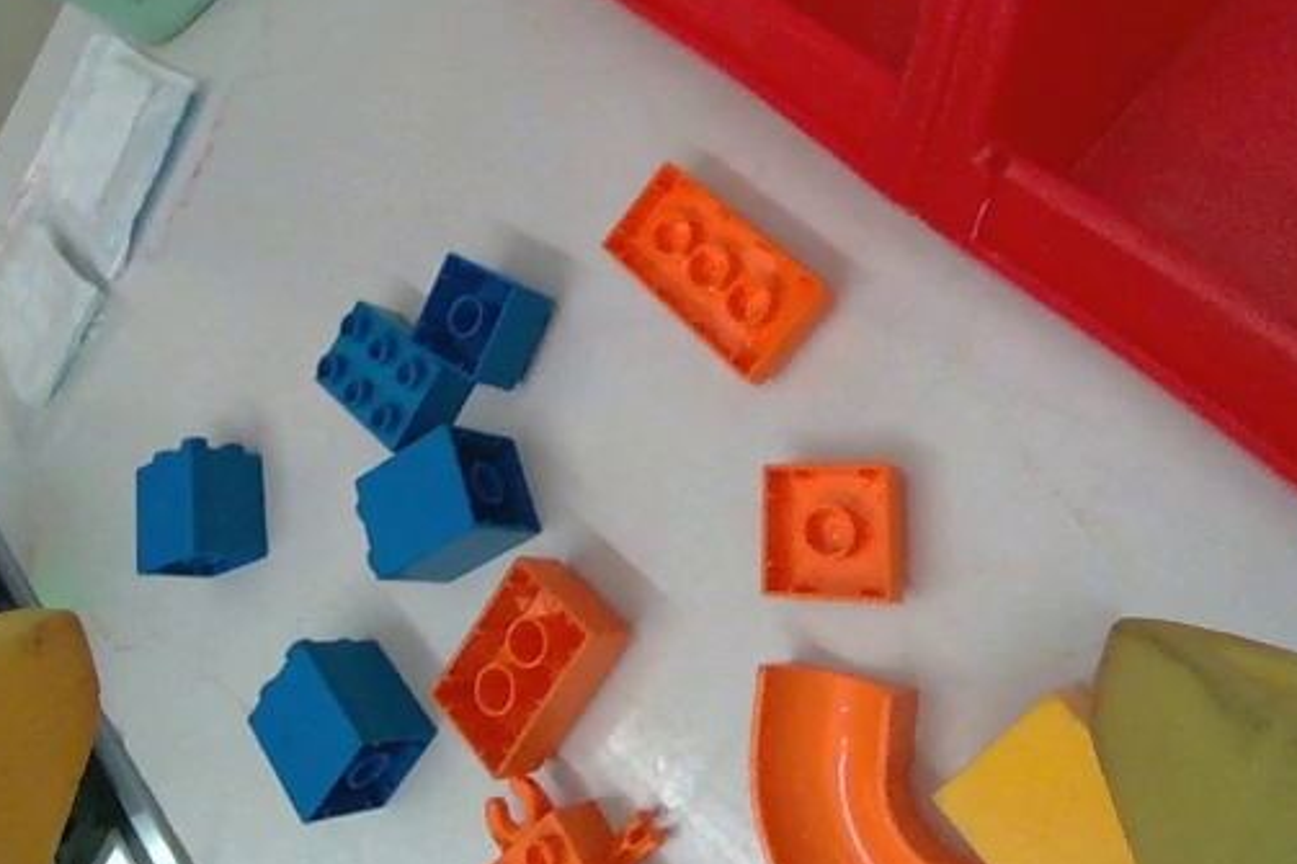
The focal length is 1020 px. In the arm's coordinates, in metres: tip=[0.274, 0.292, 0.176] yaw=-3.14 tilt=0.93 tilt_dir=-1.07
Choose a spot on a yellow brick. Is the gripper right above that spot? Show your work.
Yellow brick: pixel (1037, 818)
Where the gripper would land: (988, 649)
Error right in the image ≈ 0.012 m
Error up in the image ≈ -0.030 m
Image right, in the arm's axes = (cos(yaw), sin(yaw)) = (cos(-3.14), sin(-3.14)) = (-1.000, -0.002)
Image up, in the arm's axes = (-sin(yaw), cos(yaw)) = (0.002, -1.000)
Move = error right * image right + error up * image up = 0.012 * (-1.000, -0.002) + (-0.030) * (0.002, -1.000) = (-0.012, 0.030) m
Goal = tip + move = (0.274, 0.292) + (-0.012, 0.030) = (0.262, 0.322) m
Distance to move = sqrt((-0.012)^2 + 0.030^2) = 0.032 m
Lined up (within 0.02 m)? 0.032 >= 0.02, so no
